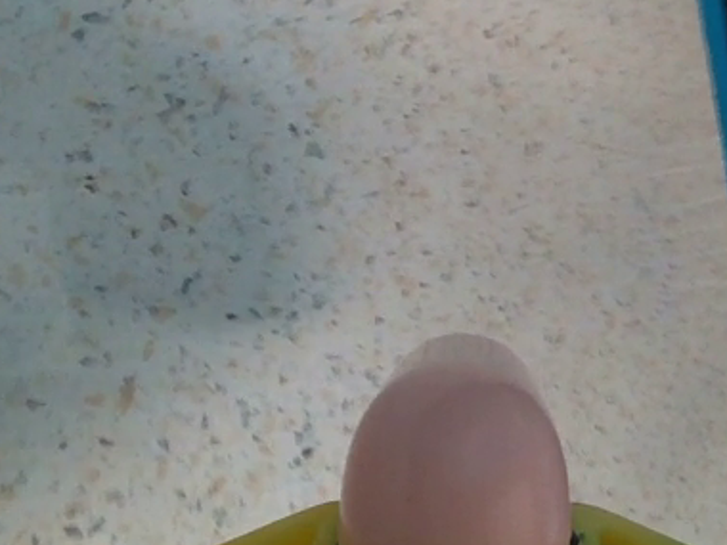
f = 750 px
The nearer to the camera, of the spot at pixel x=217, y=427 and the spot at pixel x=364, y=519, is the spot at pixel x=364, y=519.
The spot at pixel x=364, y=186 lies at roughly 189 mm from the camera.
Relative to the camera, the spot at pixel x=695, y=67 sits at a depth of 368 mm.
Seen from the camera, the spot at pixel x=536, y=270 lies at a depth of 240 mm.
